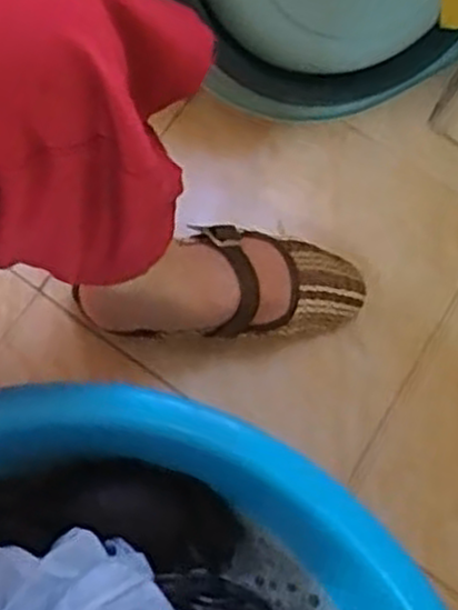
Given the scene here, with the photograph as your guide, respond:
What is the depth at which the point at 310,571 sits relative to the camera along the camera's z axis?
61.3cm

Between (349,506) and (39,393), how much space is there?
0.659 feet

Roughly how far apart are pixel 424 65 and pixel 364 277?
211 mm

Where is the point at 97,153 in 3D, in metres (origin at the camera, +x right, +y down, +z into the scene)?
(-0.056, -0.064, 0.347)

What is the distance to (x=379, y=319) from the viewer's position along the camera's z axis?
0.751m

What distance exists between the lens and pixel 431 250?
0.765m

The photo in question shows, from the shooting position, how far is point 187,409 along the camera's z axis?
1.786 ft

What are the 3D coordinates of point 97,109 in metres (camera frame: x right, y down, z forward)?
(-0.051, -0.076, 0.318)

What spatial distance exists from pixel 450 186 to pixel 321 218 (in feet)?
0.419

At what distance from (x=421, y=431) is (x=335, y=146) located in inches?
10.29

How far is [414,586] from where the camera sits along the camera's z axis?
0.542 metres

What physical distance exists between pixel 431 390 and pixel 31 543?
35.7 centimetres

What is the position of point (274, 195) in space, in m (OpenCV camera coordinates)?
(0.040, -0.100, 0.755)

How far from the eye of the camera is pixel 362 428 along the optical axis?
730mm

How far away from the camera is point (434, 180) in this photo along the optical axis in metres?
0.787

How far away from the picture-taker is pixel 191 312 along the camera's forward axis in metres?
0.650

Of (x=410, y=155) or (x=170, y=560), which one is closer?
(x=170, y=560)

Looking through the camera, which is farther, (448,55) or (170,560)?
(448,55)

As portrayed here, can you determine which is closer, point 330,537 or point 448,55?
point 330,537

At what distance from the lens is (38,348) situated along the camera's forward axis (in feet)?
2.306
